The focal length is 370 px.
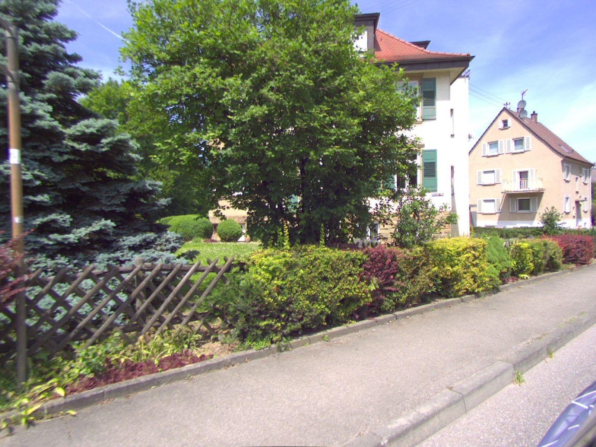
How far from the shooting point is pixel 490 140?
3661 centimetres

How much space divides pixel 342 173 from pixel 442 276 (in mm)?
2379

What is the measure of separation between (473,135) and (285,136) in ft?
64.3

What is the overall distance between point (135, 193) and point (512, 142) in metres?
37.8

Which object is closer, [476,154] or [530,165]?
[530,165]

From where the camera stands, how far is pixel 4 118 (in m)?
3.95

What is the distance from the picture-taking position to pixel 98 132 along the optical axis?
4.36 meters

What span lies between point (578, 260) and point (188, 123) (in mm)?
12280

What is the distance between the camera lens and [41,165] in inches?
166

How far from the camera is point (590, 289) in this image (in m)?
7.59

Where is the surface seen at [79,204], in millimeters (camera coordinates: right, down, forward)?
(-2938, -241, 4855)

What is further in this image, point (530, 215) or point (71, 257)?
point (530, 215)

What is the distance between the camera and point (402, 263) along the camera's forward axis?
5149 mm

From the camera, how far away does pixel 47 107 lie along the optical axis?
4.18m

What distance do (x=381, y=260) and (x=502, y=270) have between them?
3.79 meters

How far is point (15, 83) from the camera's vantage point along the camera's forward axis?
2526mm

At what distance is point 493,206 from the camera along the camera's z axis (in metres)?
36.7

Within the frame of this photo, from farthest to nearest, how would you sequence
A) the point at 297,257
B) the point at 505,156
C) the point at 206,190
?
the point at 505,156, the point at 206,190, the point at 297,257

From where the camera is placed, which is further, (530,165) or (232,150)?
(530,165)

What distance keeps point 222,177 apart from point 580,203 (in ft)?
139

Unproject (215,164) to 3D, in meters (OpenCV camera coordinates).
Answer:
(-1.14, -0.78, 5.07)

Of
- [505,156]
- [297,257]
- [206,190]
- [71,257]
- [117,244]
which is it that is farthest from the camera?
[505,156]

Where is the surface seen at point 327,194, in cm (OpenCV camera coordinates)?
(46, -42, 568)
